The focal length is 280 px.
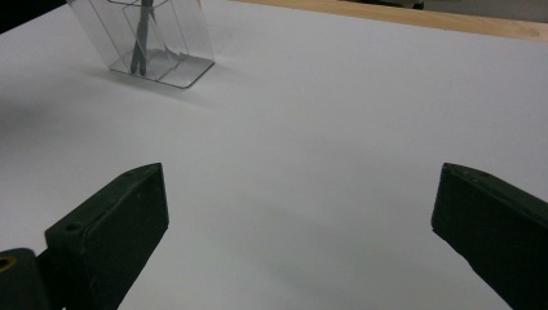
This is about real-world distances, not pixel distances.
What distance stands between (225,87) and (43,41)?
319 millimetres

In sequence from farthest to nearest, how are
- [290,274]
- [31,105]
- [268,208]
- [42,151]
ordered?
1. [31,105]
2. [42,151]
3. [268,208]
4. [290,274]

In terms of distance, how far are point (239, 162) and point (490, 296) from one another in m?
0.180

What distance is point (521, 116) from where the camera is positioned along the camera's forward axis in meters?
0.235

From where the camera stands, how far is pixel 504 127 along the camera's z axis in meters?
0.230

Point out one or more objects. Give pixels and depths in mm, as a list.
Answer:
- holder [175, 39]: 267 mm

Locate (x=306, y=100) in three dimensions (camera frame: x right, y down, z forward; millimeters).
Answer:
(32, -53, 272)

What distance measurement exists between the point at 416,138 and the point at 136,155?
0.779ft

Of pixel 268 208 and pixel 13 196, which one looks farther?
pixel 13 196

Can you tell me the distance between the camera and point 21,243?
0.197 m

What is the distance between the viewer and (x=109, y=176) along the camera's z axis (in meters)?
0.231

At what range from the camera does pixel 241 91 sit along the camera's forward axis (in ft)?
0.952

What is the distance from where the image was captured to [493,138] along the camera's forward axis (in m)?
0.223

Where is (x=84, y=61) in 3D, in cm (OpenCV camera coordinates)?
(-24.3, -12.0, 35.9)

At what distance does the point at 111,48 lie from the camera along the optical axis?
0.304 metres

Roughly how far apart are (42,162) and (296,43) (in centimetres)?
29.0

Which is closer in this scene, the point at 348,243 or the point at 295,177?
the point at 348,243

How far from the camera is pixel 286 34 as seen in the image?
359mm
